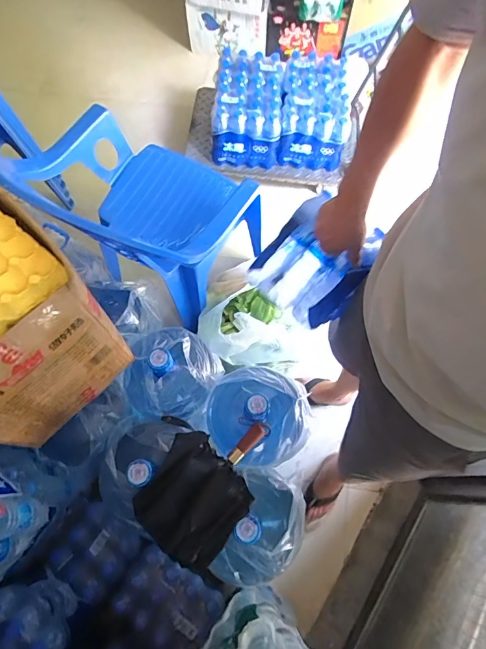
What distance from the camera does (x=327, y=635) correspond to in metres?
1.12

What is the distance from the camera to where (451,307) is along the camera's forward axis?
0.29m

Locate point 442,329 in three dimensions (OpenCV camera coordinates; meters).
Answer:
(0.157, 0.004, 0.314)

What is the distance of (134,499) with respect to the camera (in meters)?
0.90

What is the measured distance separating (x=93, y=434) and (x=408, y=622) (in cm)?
94.0

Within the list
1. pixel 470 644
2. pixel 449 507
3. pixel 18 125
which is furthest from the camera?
pixel 18 125

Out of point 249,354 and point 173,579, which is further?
point 249,354

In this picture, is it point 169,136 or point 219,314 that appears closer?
point 219,314

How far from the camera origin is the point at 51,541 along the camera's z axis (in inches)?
40.83

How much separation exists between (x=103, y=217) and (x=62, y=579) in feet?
3.26

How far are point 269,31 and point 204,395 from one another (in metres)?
1.74

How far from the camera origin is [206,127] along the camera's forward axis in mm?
1657

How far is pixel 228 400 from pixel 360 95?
1.36 meters

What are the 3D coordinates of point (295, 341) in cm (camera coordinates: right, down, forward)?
(17.0, 5.6, 130.1)

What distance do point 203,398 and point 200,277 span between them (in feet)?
1.22

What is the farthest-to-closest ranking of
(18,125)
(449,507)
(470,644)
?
(18,125), (449,507), (470,644)

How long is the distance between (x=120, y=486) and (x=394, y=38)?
65.91 inches

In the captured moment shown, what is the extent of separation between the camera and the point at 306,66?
59.13 inches

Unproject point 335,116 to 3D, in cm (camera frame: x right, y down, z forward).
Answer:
(33.0, -74.0, 142.7)

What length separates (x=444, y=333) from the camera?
1.030ft

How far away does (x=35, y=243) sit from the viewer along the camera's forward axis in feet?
2.18

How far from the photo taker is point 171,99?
1.86 metres

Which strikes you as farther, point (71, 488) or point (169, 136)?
point (169, 136)
